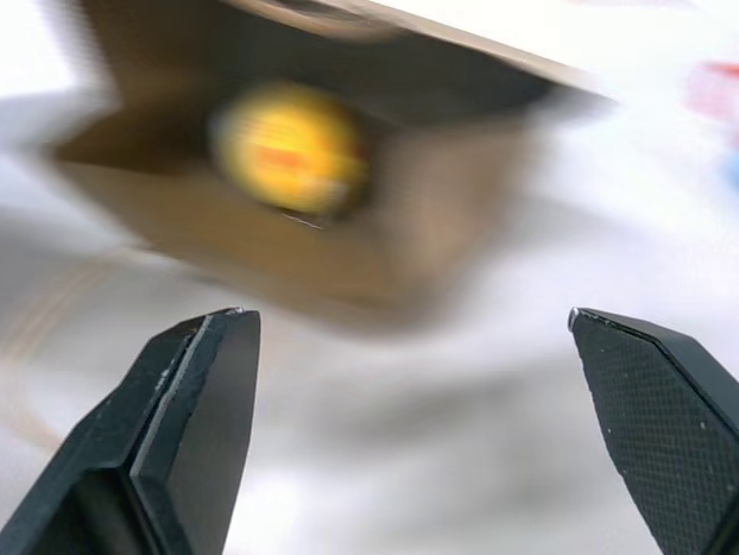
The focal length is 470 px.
What's the distance from my viewpoint to the surface at column 649, row 513 in mm?
77
How much is the distance from the surface at column 133, row 424 to the surface at column 669, row 478 in mm?
78
Let me know the depth of the surface at column 133, row 424. Measure in mm.
60
